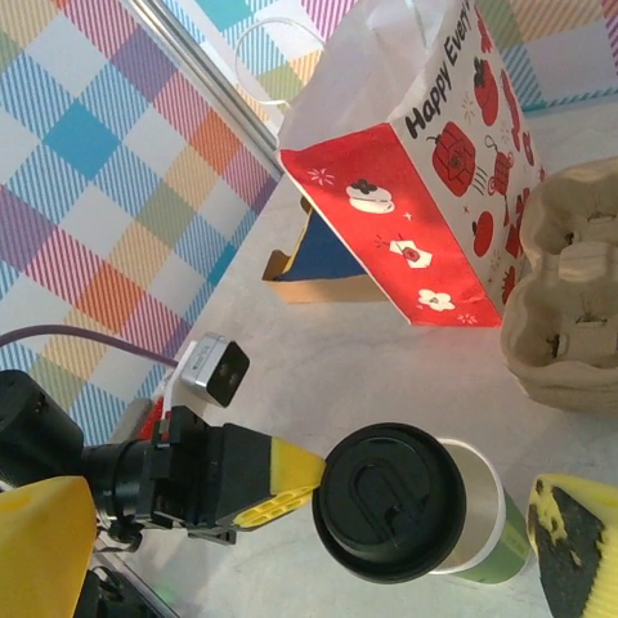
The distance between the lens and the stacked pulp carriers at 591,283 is 38.0 cm.
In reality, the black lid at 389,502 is 8.4 cm wide.
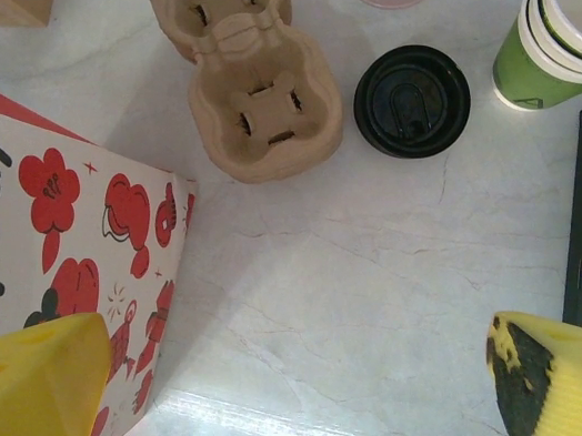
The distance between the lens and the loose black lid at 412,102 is 36.3 cm.
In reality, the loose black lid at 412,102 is 9.2 cm wide.
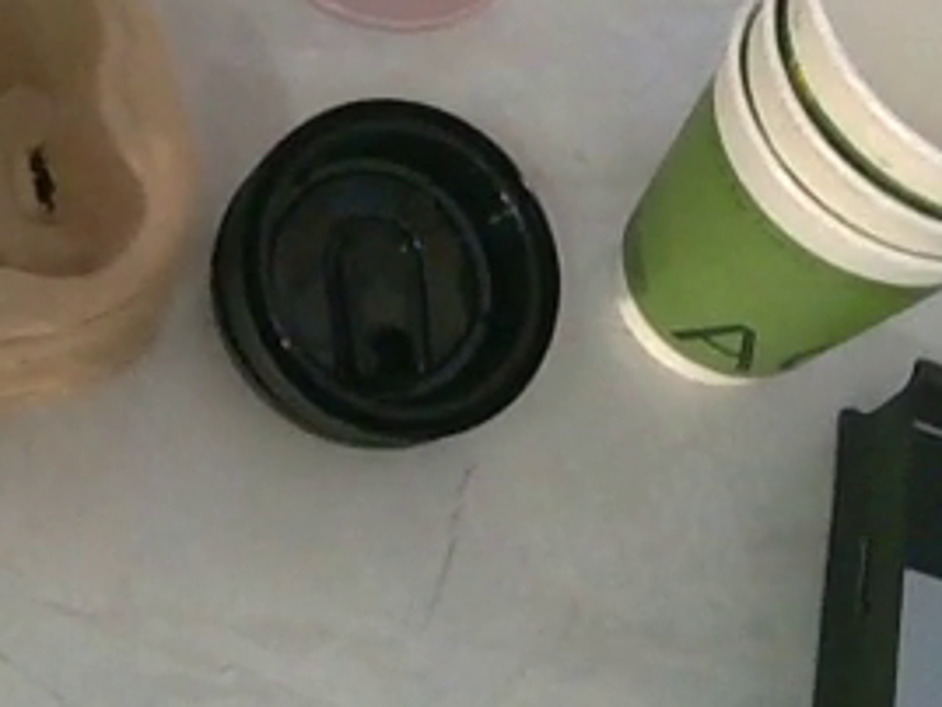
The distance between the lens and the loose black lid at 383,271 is 37.3 cm.
